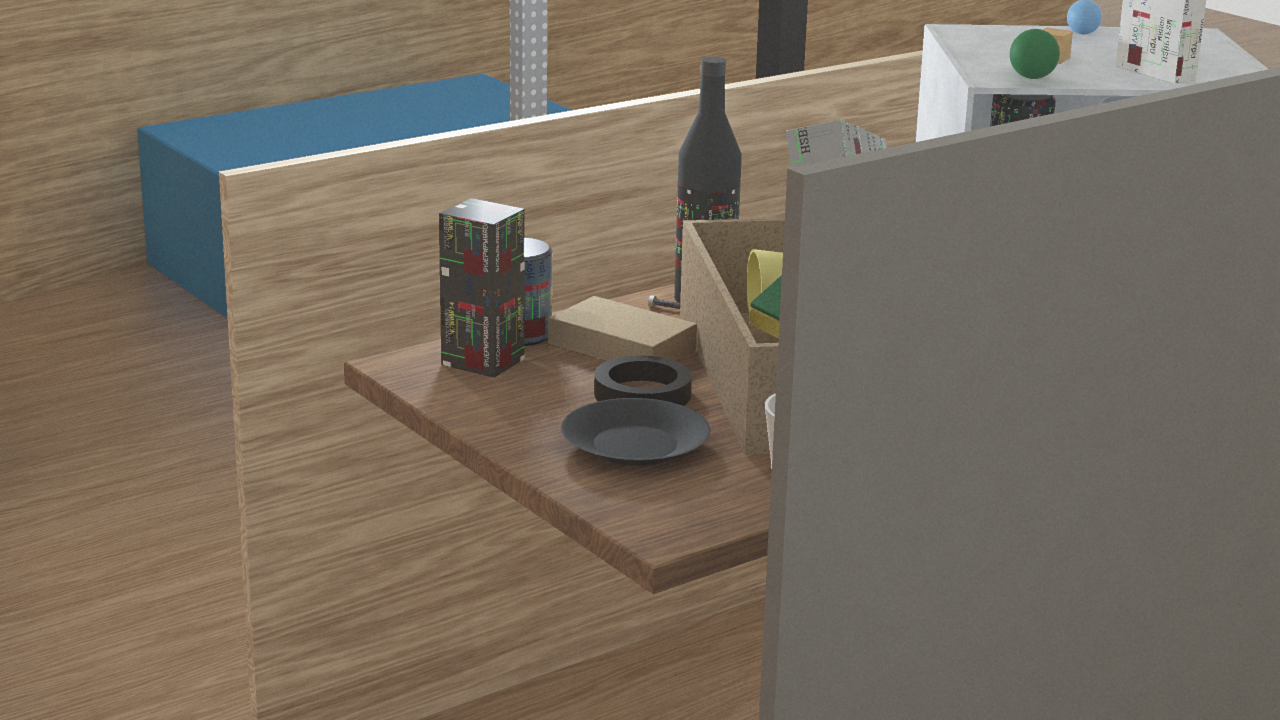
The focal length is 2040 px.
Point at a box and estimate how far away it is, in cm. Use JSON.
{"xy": [482, 286], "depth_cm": 224.0}
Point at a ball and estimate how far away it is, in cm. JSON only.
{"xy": [1084, 16], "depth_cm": 251.7}
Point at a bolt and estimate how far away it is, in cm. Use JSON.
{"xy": [664, 303], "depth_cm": 247.6}
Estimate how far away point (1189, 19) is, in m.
2.303
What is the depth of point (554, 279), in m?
2.789
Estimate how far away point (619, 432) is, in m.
2.137
